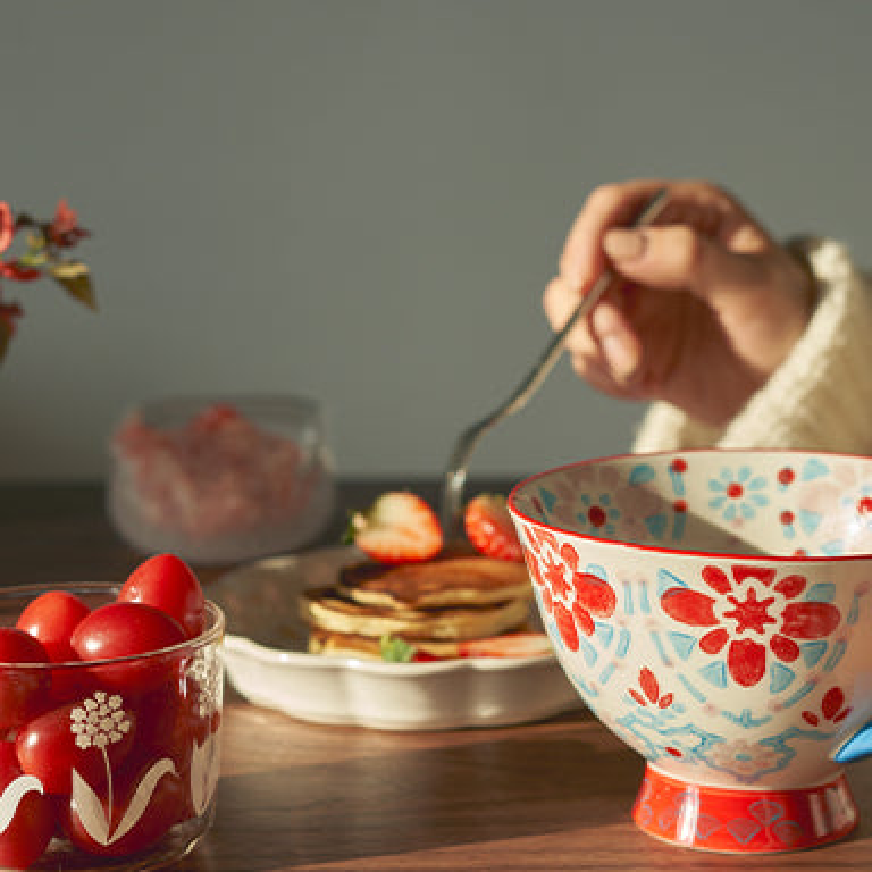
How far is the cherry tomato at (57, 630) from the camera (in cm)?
49.2
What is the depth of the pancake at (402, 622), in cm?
69.2
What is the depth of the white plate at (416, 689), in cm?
60.6
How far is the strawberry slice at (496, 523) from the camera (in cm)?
77.4
